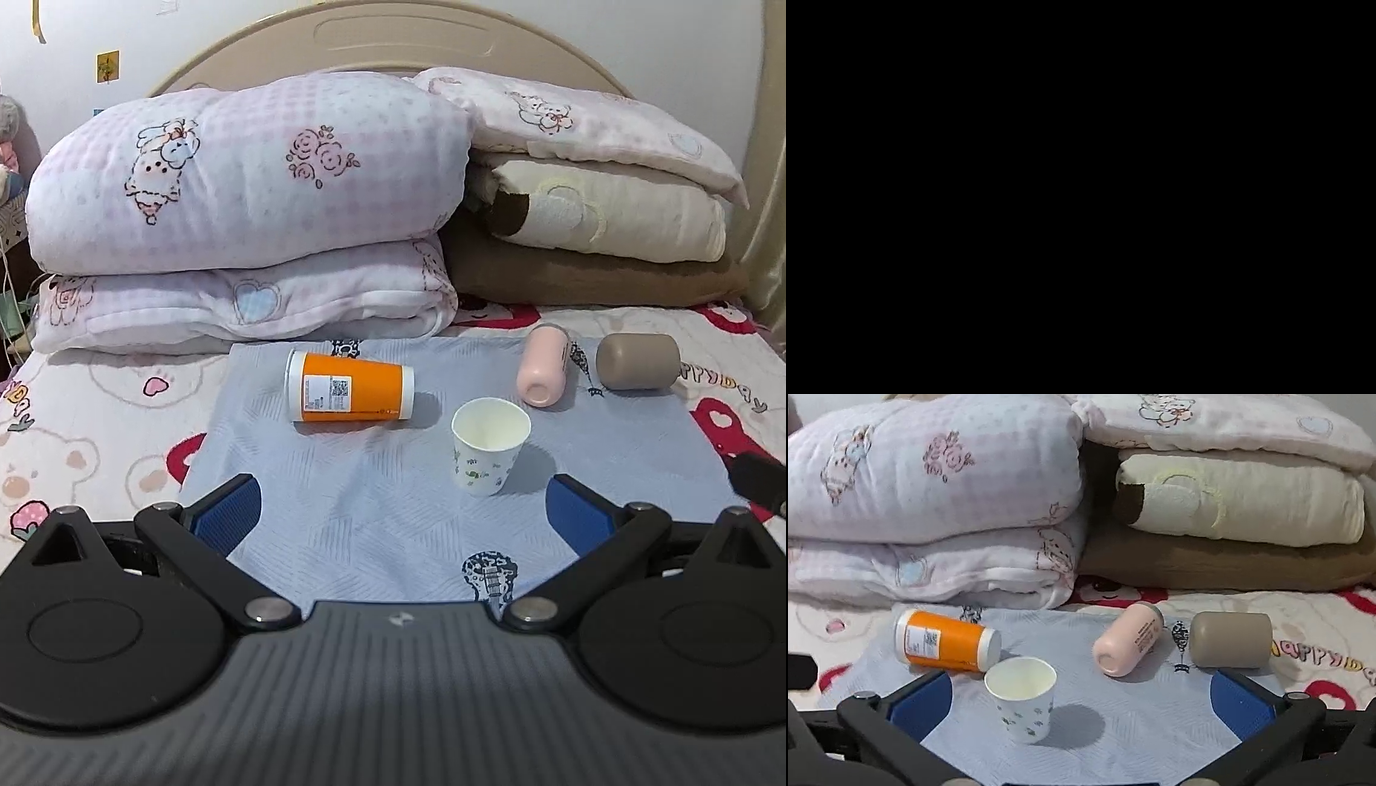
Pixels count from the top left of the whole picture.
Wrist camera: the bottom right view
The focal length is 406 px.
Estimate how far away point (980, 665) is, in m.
0.49
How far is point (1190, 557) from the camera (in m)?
0.71
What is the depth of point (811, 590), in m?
0.65
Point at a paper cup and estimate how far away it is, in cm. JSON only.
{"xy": [1021, 705], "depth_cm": 38.2}
